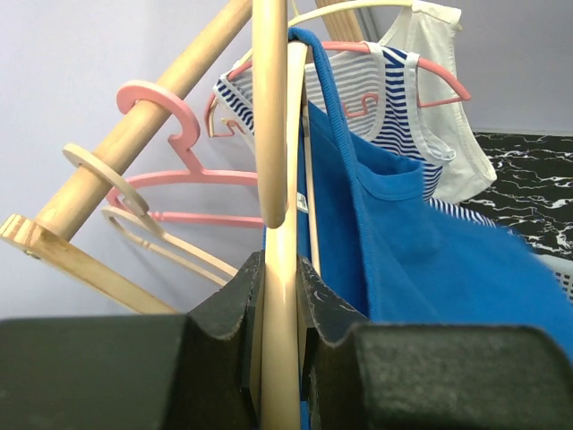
Q: Please tell me the depth of pixel <462, 38> as seen from the camera. (in millimeters)
A: 754 millimeters from the camera.
Q: What's the as-the-crow-flies distance from pixel <310, 279> to pixel <139, 96> (millimeters)?
A: Just about 263 millimeters.
Q: Depth of pixel <172, 41> from the viewer (millimeters)?
A: 565 millimeters.
Q: does pixel <40, 287> sit further than 200 millimeters away from the lens
A: Yes.
Q: I wonder if pixel <310, 279> is further away from the camera than pixel <150, 330>.
A: Yes.
Q: Camera distance of pixel <5, 329> (millimeters)?
A: Roughly 33 millimeters.
Q: Camera-to-pixel <139, 96> range (millimeters)?
A: 300 millimeters, roughly.
